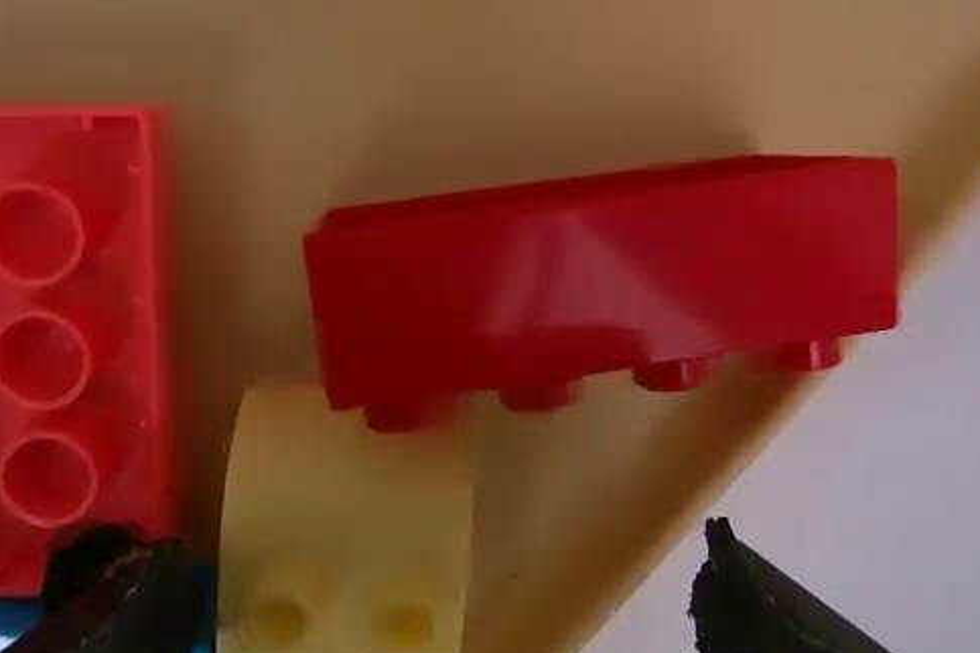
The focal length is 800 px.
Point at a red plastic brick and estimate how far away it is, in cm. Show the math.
Pixel: (611, 272)
Edges: (316, 326), (895, 247)
Apparent span = √((895 - 316)² + (326 - 247)²) = 584 px
Actual span ≈ 6.6 cm
Depth = focal length · actual span / apparent span = 800 · 6.6 / 584 = 9.0 cm
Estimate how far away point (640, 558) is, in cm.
12.0
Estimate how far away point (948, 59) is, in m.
0.117
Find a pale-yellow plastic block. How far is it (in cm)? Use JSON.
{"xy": [345, 542], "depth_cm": 9.9}
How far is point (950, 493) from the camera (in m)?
0.132
